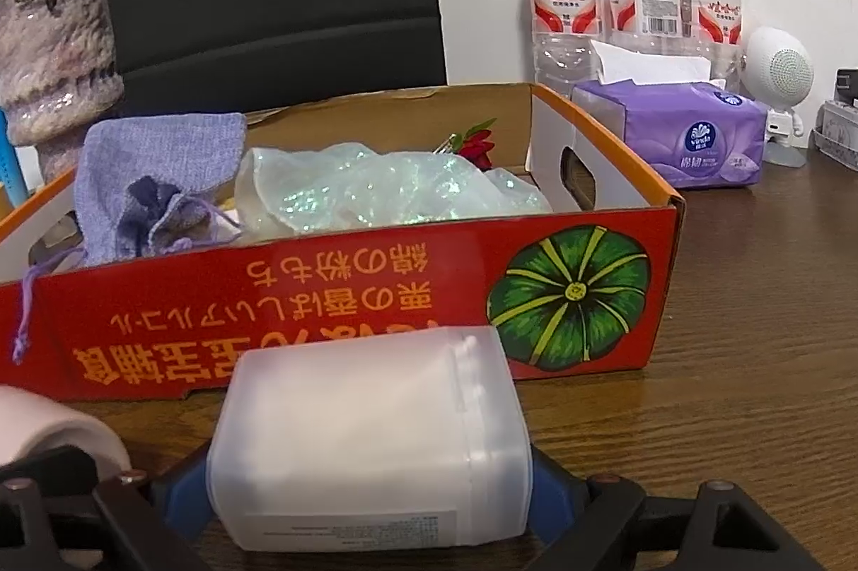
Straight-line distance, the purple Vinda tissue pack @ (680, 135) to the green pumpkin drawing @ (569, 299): 231mm.
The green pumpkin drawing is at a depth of 170mm.
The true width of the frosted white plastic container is 75mm.
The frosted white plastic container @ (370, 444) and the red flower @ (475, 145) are 255mm apart.
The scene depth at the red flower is 317mm.
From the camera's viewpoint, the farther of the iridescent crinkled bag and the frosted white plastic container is the iridescent crinkled bag.
